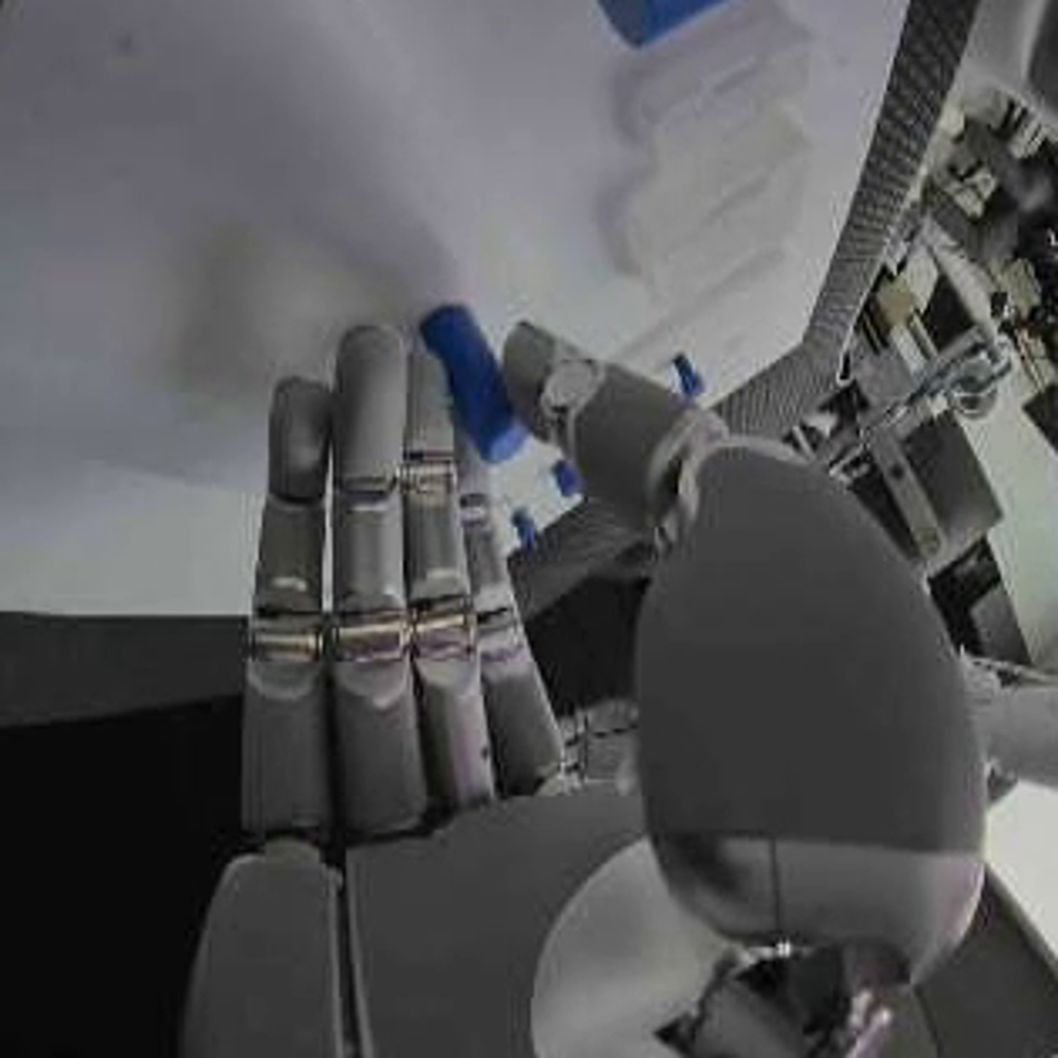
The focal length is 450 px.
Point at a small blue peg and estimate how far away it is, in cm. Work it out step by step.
Pixel: (468, 374)
Opposite edges: (441, 306), (506, 457)
Size in pixels = √((506 - 441)² + (457 - 306)²) = 164 px
True size ≈ 4.1 cm
Distance from the camera = focal length · true size / size in pixels = 450 · 4.1 / 164 = 11.2 cm
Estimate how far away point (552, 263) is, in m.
0.14
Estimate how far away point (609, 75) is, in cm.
9.5
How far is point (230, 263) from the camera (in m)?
0.08
